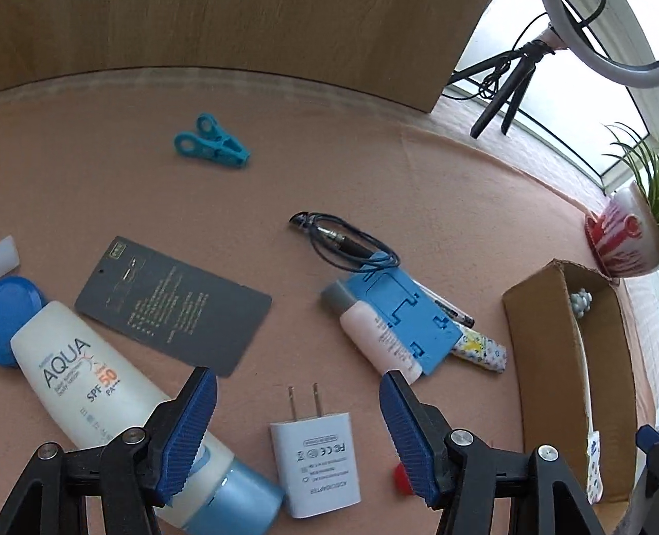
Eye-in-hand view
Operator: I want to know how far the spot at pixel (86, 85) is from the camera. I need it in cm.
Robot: 19.7
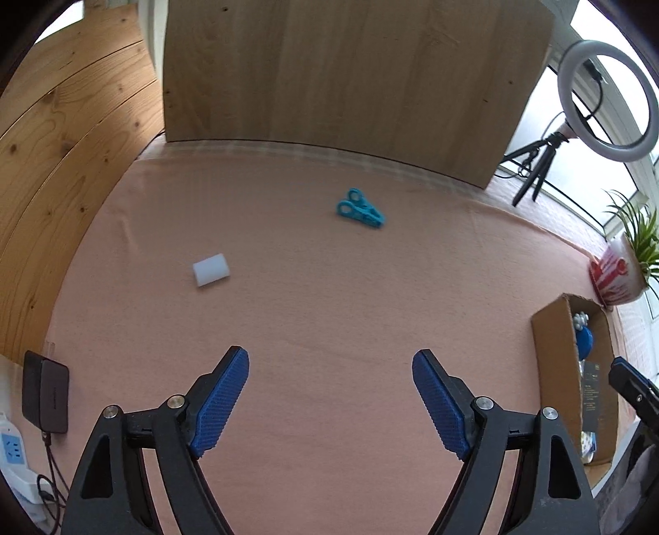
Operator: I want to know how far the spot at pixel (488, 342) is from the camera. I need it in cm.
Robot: 22.5
